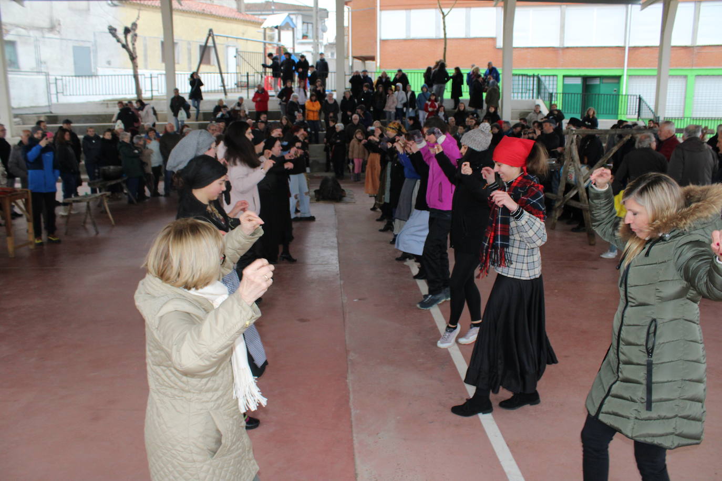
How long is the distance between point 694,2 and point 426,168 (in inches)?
1264

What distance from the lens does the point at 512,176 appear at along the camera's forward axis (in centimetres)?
399

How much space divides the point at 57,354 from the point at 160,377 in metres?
3.60

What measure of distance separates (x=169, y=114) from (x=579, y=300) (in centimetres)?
1652

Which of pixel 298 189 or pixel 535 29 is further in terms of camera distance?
pixel 535 29

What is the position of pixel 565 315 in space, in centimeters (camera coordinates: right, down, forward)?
(200, 73, 601)

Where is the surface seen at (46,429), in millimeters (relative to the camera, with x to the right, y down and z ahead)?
(-2032, 1224, 3980)

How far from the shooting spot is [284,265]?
7930mm

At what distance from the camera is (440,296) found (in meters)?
6.25

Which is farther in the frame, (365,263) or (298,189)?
(298,189)

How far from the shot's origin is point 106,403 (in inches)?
170

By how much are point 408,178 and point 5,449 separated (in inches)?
205

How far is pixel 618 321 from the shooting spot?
2.71 m

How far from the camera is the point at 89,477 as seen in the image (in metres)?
3.45

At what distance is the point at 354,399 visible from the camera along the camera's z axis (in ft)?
14.2

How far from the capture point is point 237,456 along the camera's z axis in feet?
7.49

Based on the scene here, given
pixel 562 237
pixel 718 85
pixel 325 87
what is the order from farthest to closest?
pixel 718 85, pixel 325 87, pixel 562 237

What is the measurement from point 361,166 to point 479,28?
19440 millimetres

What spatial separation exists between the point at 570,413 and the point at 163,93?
1091 inches

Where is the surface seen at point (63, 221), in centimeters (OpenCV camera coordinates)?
(-545, -35, 1129)

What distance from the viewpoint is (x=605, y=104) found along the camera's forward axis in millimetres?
29141

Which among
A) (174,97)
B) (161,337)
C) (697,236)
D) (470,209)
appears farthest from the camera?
(174,97)
